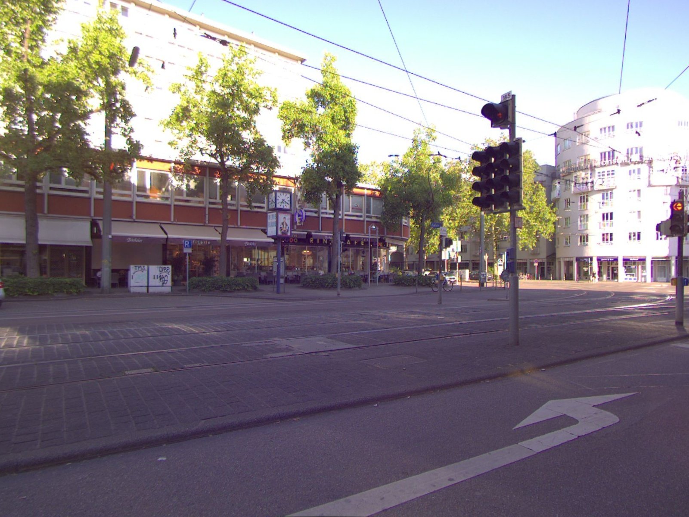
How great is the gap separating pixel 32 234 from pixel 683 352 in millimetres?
23625

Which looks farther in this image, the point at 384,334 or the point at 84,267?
the point at 84,267

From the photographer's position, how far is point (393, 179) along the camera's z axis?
33710 millimetres

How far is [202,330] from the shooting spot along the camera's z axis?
8.52m

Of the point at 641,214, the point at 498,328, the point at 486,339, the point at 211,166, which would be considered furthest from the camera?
the point at 641,214

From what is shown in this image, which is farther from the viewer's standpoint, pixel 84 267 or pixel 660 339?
pixel 84 267

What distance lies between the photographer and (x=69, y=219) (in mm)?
23441

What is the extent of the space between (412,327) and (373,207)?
28276 millimetres

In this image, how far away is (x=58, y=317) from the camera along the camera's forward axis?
11.5 m

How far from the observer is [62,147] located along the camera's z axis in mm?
17663

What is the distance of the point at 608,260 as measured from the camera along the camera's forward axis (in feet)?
208

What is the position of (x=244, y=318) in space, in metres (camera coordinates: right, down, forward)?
(-2.48, 1.43, 10.39)

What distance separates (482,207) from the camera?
305 inches

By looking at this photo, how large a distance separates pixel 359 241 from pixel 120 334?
101ft

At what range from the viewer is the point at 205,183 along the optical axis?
28.1 m

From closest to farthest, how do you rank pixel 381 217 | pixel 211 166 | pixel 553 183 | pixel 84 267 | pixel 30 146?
pixel 30 146
pixel 84 267
pixel 211 166
pixel 381 217
pixel 553 183

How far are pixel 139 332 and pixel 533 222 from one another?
64.6 metres

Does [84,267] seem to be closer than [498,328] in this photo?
No

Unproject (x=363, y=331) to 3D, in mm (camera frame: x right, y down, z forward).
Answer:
(368, 1419, 8566)

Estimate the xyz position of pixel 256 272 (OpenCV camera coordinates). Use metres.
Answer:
(-6.42, 0.97, 30.72)

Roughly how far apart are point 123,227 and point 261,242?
8.40 metres

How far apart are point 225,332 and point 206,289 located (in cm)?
1528

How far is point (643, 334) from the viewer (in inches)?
345
